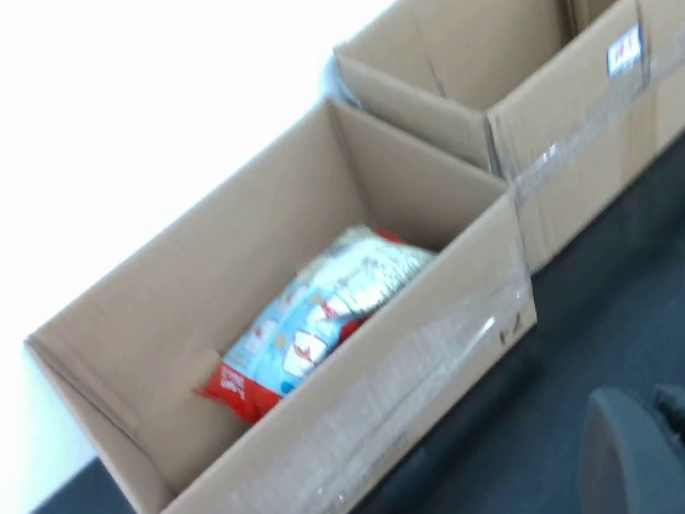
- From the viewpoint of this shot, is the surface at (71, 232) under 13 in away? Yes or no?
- no
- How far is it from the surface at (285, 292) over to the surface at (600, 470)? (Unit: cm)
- 52.7 cm
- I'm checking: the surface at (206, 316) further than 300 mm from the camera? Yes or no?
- yes
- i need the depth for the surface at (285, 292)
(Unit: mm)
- 623 mm
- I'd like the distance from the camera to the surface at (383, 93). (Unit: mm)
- 597 mm
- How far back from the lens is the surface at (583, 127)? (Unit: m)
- 0.557 m
